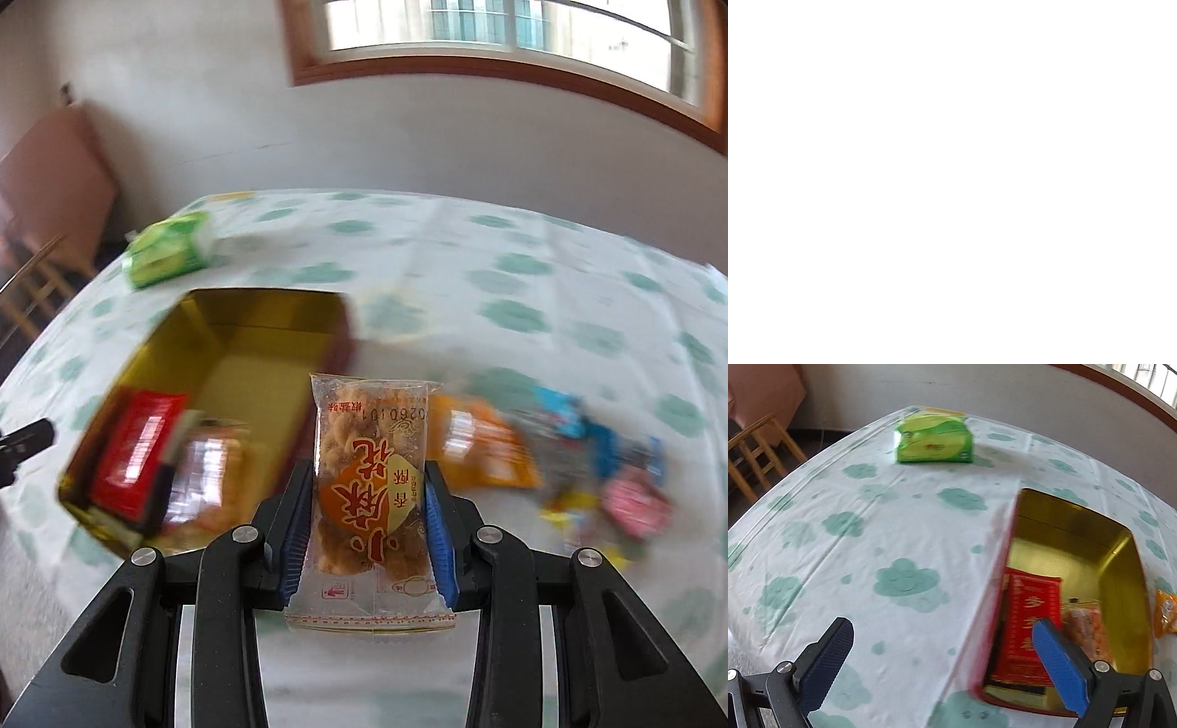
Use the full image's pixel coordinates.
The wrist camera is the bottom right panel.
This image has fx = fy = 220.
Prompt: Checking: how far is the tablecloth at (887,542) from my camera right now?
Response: 10.0 in

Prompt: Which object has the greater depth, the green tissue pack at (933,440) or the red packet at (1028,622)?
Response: the green tissue pack

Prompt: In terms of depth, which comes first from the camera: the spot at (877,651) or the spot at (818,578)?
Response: the spot at (877,651)

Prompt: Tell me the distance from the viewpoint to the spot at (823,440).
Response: 66.4 in

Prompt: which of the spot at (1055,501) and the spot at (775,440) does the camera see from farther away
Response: the spot at (775,440)

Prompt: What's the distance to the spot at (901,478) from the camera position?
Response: 13.2 in

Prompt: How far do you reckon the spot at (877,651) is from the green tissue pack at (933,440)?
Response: 12.7 in

